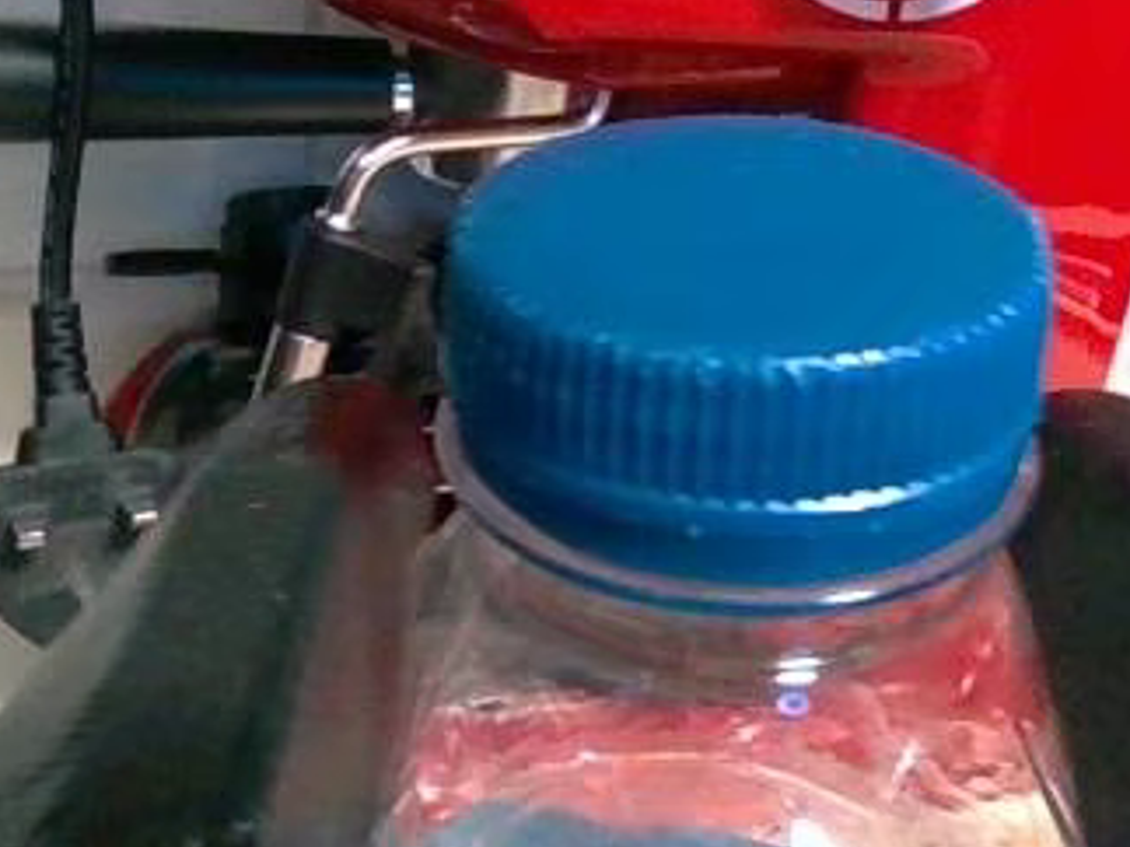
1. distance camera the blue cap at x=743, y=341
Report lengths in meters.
Roughly 0.065 m.
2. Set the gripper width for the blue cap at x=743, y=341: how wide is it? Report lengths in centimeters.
My estimate is 3.0 cm.
